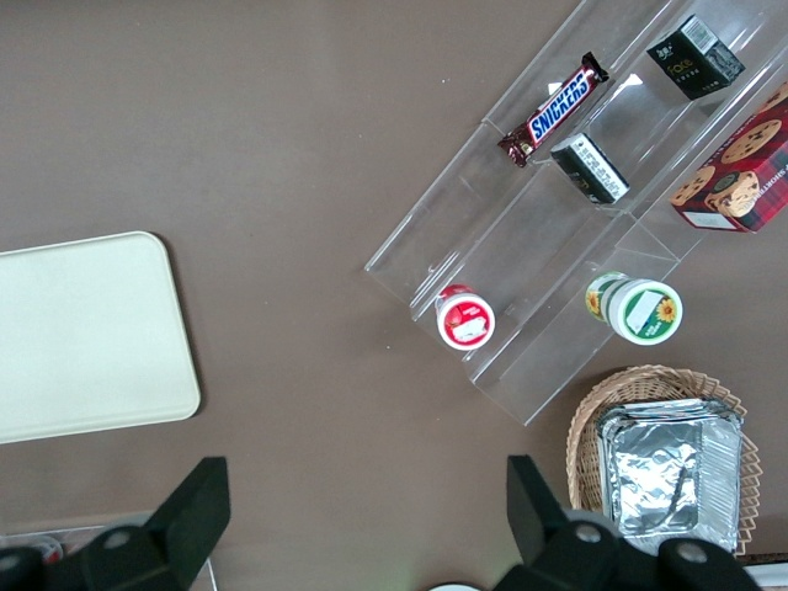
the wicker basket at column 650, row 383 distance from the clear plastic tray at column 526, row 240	24.5 cm
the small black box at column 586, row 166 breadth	3.6 cm
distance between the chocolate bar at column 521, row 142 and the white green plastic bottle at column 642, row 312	21.7 cm
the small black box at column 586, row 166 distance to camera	43.1 cm
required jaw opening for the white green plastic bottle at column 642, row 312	5.0 cm
